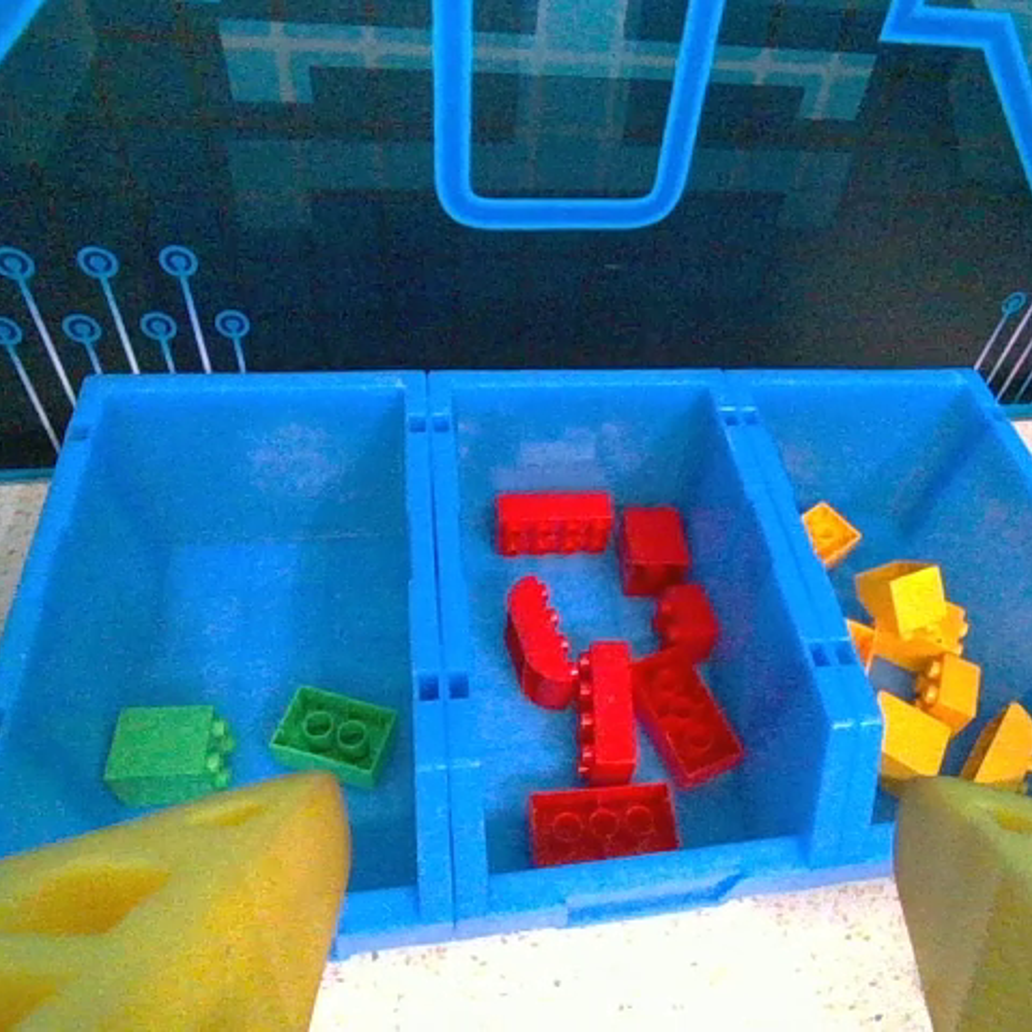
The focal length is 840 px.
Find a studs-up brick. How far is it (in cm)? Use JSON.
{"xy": [579, 826], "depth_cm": 36.2}
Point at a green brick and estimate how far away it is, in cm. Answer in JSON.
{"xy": [332, 732], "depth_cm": 37.5}
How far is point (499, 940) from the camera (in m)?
0.353
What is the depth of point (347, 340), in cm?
47.8
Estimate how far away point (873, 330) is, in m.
0.564
